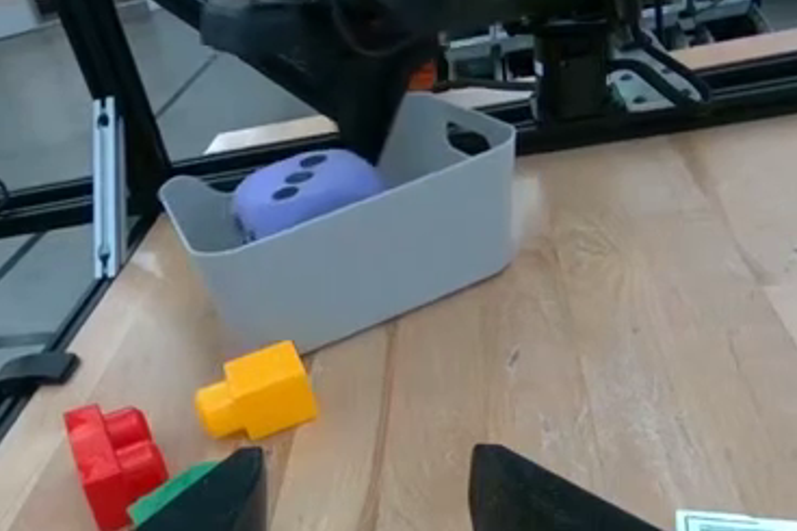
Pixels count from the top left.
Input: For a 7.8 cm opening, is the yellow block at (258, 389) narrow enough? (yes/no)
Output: yes
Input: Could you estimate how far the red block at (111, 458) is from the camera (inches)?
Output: 12.8 in
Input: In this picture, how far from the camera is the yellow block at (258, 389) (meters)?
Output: 0.345 m
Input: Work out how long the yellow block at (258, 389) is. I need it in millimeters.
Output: 57 mm
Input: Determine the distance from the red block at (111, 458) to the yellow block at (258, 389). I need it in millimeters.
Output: 77 mm
